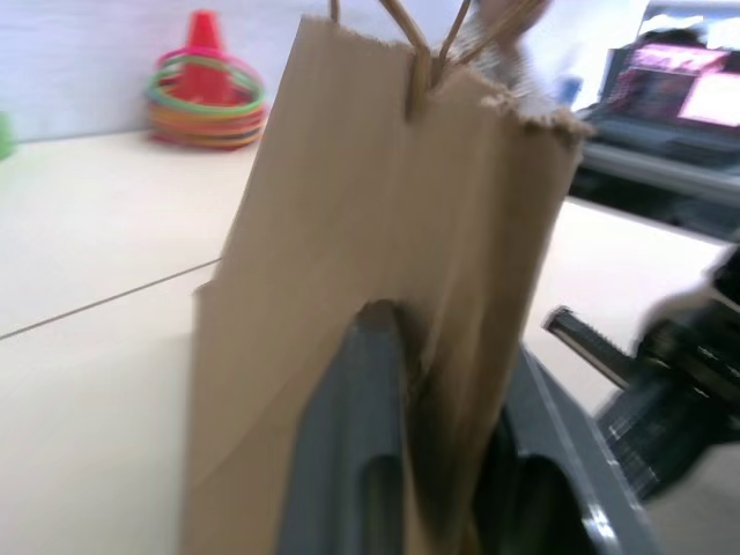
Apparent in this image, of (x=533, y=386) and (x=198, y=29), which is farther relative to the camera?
(x=198, y=29)

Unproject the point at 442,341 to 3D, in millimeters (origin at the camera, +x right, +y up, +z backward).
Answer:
(11, -9, -69)

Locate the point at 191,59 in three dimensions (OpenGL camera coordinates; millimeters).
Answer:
(-233, 291, -598)

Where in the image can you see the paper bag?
[393,231]

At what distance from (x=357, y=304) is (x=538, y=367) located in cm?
4.2

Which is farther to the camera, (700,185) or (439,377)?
(700,185)

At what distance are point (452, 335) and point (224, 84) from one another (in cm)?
64.6

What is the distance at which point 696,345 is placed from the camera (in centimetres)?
17.3

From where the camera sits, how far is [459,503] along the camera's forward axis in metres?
0.065

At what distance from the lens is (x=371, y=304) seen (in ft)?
0.298

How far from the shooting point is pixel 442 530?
6.8cm

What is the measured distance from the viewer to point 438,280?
7.5 cm

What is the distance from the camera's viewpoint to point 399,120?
3.71 inches

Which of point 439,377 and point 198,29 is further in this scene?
point 198,29

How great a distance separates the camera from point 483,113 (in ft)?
0.219

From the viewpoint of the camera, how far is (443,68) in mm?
84

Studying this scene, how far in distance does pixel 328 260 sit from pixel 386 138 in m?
0.033
